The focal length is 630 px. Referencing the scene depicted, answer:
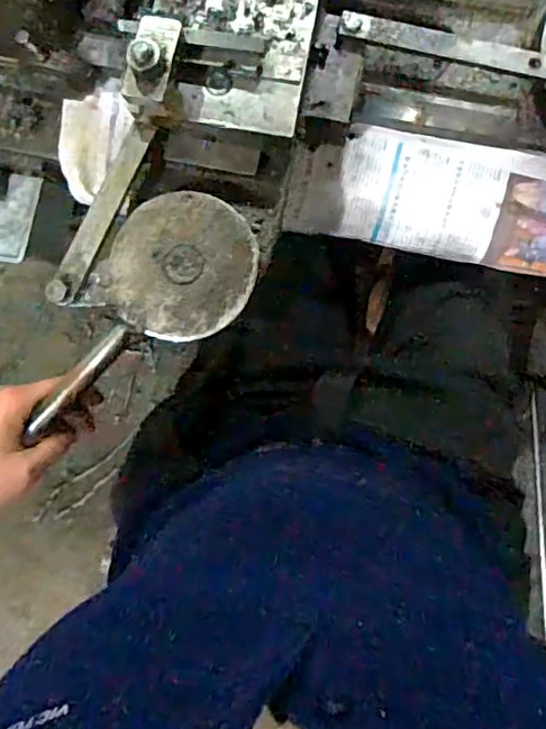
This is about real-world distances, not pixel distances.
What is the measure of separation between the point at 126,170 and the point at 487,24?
0.330 metres

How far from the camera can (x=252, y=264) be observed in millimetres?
431

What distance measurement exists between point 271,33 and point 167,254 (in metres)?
0.168

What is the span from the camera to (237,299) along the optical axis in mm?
432

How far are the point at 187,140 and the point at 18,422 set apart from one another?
218mm

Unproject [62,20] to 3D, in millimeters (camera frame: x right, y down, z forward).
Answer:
(-168, -272, 461)

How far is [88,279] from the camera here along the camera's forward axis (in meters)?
0.436

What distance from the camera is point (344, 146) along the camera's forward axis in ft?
1.822

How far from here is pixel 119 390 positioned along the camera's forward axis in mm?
1340

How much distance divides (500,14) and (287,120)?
239 millimetres

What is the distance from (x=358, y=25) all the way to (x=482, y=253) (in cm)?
25.4

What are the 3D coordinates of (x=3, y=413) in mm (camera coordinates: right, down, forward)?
(-171, 23, 440)

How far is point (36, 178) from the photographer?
2.161 ft

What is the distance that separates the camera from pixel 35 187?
662 mm

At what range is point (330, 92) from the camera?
0.451 metres

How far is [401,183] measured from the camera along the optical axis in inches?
22.14

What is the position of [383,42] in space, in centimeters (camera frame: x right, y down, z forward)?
(8.6, -24.9, 44.0)
